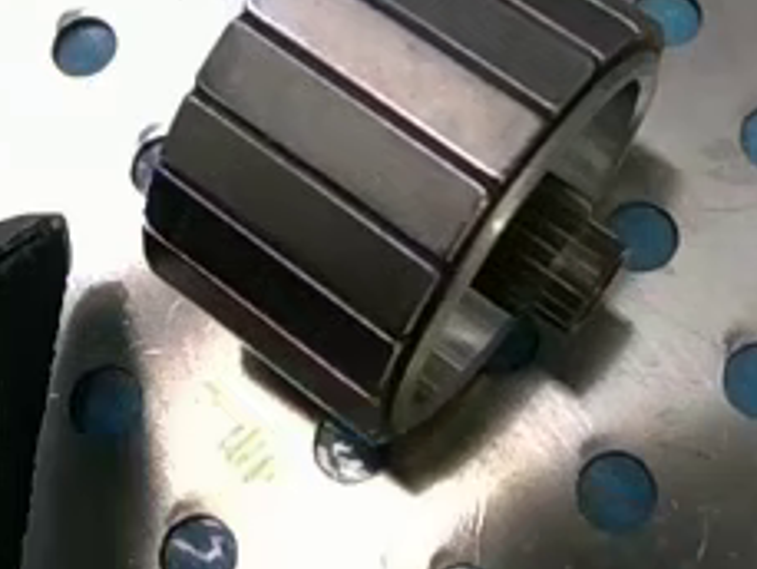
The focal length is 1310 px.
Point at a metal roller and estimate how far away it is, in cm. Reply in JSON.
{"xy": [391, 157], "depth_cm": 8.4}
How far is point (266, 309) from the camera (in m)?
0.088
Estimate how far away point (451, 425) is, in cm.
10.4
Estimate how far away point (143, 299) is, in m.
0.110
